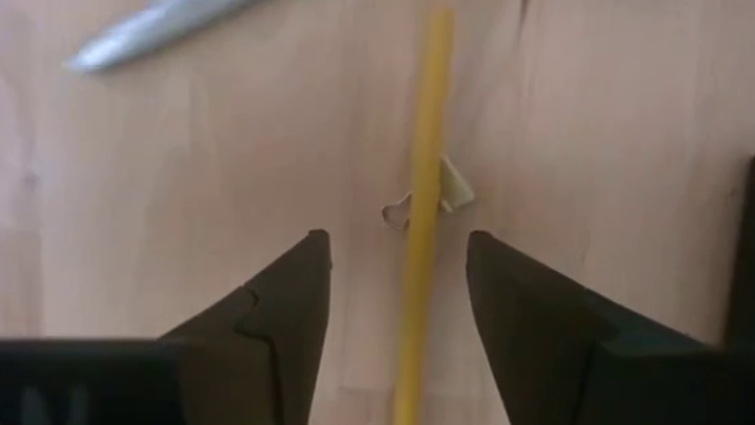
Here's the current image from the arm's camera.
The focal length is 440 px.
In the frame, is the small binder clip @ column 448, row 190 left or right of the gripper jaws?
right
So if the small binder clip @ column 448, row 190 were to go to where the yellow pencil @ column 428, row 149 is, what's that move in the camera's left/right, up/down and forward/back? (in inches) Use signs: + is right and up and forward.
-0.2, +0.4, -0.1
